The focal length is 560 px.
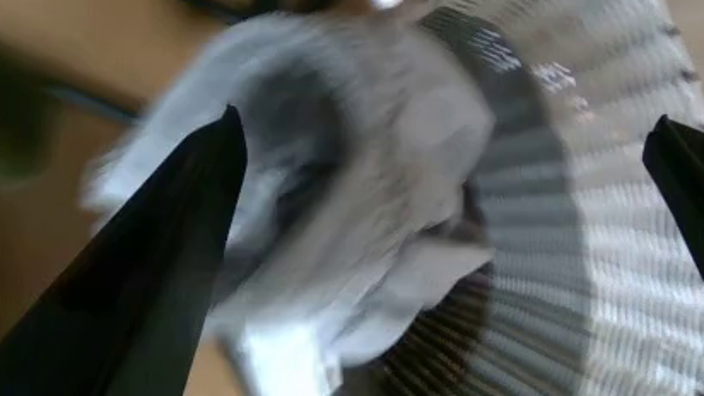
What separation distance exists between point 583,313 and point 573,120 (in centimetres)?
19.0

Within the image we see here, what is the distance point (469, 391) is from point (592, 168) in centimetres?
30.5

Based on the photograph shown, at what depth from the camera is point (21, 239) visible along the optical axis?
2.007 ft

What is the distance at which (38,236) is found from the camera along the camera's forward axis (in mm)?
615

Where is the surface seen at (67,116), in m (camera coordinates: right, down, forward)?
(-0.305, -0.088, 0.625)

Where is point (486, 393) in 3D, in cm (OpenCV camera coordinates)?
(14.9, 21.6, 61.3)

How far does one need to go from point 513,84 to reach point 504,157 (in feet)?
0.306

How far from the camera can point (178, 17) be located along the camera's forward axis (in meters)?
0.663

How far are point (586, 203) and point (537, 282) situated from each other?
12.4 centimetres

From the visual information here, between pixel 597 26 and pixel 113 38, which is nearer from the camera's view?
pixel 597 26

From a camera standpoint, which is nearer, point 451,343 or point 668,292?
point 668,292

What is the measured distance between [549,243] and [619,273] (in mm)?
84

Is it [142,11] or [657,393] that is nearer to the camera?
[657,393]

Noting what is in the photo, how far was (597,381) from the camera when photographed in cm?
49.6

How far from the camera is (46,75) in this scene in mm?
629

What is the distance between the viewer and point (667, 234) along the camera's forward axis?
42.6cm

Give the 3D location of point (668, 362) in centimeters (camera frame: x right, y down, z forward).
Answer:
(25.9, 13.5, 43.4)

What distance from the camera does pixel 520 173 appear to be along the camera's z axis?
56.1 cm

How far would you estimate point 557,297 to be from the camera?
0.554 meters

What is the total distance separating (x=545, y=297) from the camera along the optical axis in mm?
570

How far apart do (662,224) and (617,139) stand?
78 mm
